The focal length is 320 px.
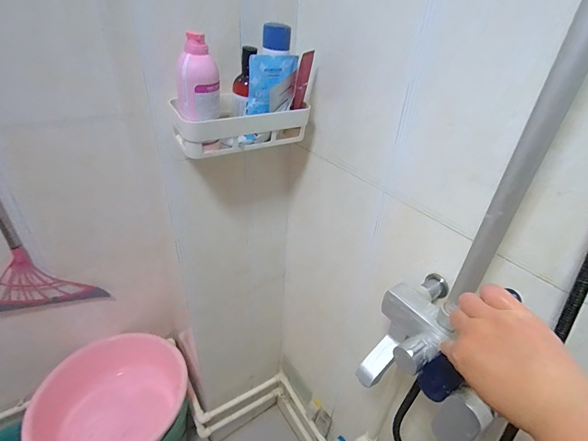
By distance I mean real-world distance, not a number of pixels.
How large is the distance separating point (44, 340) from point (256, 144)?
1.074 metres

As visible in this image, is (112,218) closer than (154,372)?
Yes

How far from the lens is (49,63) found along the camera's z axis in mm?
897

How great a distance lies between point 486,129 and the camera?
0.431m

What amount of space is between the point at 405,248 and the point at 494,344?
0.309 m

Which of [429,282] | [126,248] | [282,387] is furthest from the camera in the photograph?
[282,387]

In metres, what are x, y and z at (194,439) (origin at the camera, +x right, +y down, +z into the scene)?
(-0.438, 0.962, 1.386)

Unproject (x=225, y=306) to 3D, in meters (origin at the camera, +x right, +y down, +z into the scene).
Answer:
(-0.217, 0.274, 1.005)

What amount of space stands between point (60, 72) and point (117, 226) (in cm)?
47.9

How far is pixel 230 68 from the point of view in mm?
650

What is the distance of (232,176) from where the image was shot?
731 millimetres

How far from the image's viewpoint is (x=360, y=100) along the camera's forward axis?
22.48 inches

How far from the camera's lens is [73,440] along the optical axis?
3.454ft

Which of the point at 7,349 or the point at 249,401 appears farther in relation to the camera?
the point at 249,401

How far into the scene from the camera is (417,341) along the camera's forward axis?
414 millimetres

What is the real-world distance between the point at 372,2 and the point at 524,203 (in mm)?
386

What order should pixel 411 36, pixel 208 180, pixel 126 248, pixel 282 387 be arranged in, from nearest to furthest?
pixel 411 36 < pixel 208 180 < pixel 126 248 < pixel 282 387

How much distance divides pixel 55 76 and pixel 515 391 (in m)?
1.220

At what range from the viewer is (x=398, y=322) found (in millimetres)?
484

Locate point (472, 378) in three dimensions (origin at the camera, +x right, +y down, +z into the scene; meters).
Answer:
(0.156, 0.138, 0.277)

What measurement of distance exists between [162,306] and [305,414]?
705 mm

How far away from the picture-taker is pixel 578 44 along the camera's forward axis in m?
0.250

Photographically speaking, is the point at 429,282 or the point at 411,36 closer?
the point at 411,36
